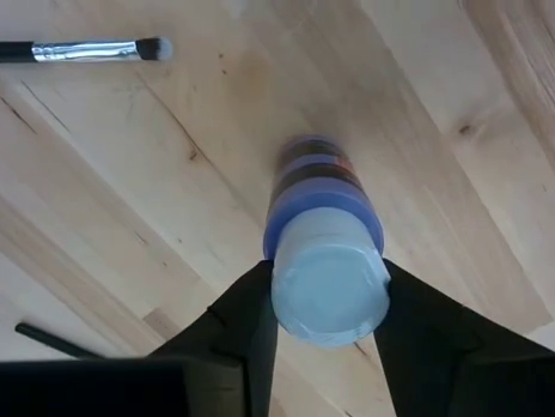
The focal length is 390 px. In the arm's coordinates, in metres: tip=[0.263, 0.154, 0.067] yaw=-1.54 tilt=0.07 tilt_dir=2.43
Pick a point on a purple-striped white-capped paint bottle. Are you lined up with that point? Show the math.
Purple-striped white-capped paint bottle: pixel (321, 245)
Going straight down, the gripper lands at: (332, 279)
Offset right in the picture: about -0.003 m
Offset up in the picture: about 0.021 m
Picture right, in the arm's axes = (cos(yaw), sin(yaw)) = (cos(-1.54), sin(-1.54)) = (0.031, -1.000)
Picture up, in the arm's axes = (-sin(yaw), cos(yaw)) = (1.000, 0.031)
Move = offset right * picture right + offset up * picture up = -0.003 * (0.031, -1.000) + 0.021 * (1.000, 0.031) = (0.021, 0.004) m
New position = tip + move = (0.263, 0.154) + (0.021, 0.004) = (0.284, 0.158) m
Distance to move = sqrt(0.021^2 + 0.004^2) = 0.021 m
Lined up (within 0.02 m)? 0.021 >= 0.02, so no
